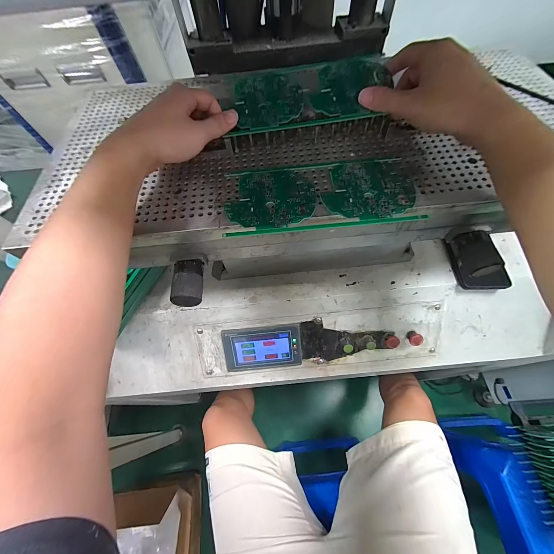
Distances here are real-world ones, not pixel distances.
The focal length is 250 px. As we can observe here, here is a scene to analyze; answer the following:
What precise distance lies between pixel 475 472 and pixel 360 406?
0.442m

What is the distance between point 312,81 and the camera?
11.90 inches

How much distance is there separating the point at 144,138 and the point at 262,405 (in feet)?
3.382

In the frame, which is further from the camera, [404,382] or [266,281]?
[404,382]

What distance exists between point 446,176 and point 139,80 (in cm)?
79.7

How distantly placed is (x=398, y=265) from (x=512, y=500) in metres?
0.572

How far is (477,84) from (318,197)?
6.12 inches

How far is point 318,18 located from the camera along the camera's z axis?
62.1 cm

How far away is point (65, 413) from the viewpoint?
0.547ft

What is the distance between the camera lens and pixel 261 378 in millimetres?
468

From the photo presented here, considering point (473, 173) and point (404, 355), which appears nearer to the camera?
point (473, 173)

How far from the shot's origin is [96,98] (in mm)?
392

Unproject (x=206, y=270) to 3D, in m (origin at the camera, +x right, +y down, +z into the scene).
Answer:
(-0.126, -0.011, 0.437)

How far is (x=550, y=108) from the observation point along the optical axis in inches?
12.47

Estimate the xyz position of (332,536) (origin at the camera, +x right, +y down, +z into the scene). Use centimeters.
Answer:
(10.4, 48.2, 45.5)

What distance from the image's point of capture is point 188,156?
263 mm

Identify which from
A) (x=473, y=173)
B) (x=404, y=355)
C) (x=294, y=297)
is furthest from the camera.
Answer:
(x=404, y=355)

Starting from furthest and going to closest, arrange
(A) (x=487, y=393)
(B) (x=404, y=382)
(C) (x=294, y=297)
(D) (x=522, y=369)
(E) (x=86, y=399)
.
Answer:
(A) (x=487, y=393) → (D) (x=522, y=369) → (B) (x=404, y=382) → (C) (x=294, y=297) → (E) (x=86, y=399)

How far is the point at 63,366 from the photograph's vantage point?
0.169 m

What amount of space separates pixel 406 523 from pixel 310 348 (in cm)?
36.1

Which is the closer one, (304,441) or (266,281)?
(266,281)

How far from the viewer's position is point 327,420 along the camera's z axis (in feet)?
3.205

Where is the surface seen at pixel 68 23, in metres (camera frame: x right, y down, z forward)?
(-0.475, -0.578, 0.558)
